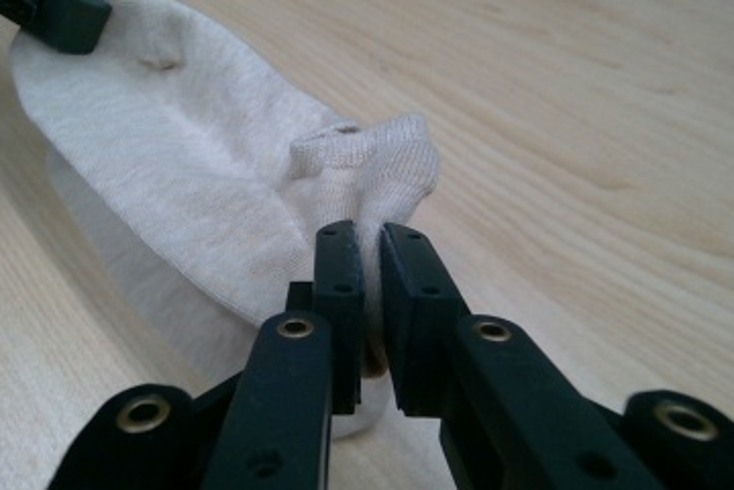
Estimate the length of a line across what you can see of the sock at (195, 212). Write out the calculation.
Real size ~ 9.5 cm
Endpoints: (146, 317), (266, 64)
Apparent size = sqrt((266 - 146)**2 + (317 - 64)**2) = 280 px
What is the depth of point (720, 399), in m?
0.146
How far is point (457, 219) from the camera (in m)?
0.185
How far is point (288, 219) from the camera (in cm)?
11.4
